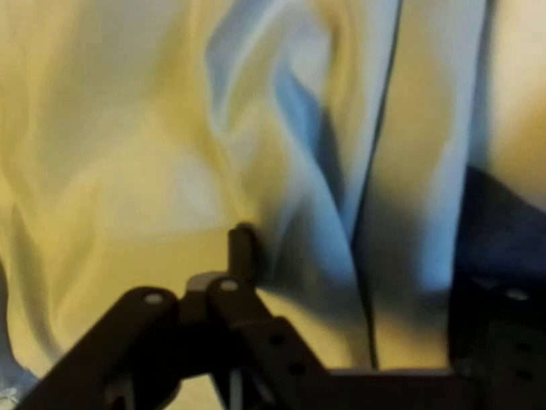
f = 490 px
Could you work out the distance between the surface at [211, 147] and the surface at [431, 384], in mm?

approx. 87 millimetres

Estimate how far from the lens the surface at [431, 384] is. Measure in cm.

approx. 9.6 centimetres

